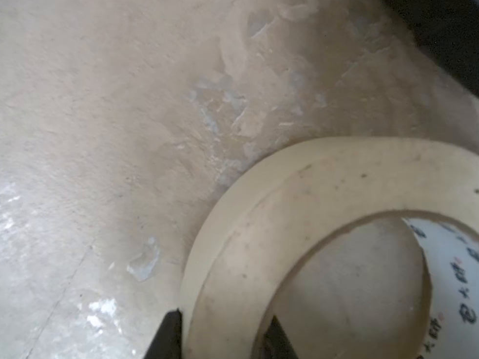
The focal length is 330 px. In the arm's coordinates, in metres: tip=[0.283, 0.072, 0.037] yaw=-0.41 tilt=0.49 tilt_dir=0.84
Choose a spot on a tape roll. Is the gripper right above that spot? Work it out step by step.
Tape roll: pixel (325, 184)
Spot straight below the gripper: (223, 331)
Error right in the picture ~ 0.023 m
Error up in the picture ~ 0.042 m
Picture right, in the arm's axes = (cos(yaw), sin(yaw)) = (cos(-0.41), sin(-0.41)) = (0.917, -0.399)
Picture up, in the arm's axes = (-sin(yaw), cos(yaw)) = (0.399, 0.917)
Move = error right * picture right + error up * picture up = 0.023 * (0.917, -0.399) + 0.042 * (0.399, 0.917) = (0.038, 0.029) m
New position = tip + move = (0.283, 0.072) + (0.038, 0.029) = (0.321, 0.101) m
Length of the move = sqrt(0.038**2 + 0.029**2) = 0.048 m
Lined up (within 0.02 m)? 0.048 >= 0.02, so no
